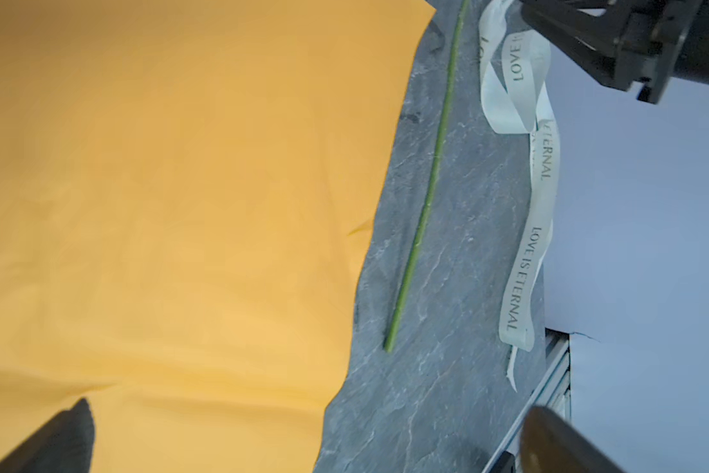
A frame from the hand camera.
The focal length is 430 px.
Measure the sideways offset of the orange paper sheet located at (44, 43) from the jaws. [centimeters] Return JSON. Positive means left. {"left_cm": 8.8}
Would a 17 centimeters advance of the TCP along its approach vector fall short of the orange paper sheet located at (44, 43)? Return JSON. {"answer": false}
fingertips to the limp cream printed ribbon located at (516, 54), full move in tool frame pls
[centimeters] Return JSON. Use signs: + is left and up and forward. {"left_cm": -21.3, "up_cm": 1.1, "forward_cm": 34.9}
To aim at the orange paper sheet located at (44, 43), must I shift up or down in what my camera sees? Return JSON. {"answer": "up"}
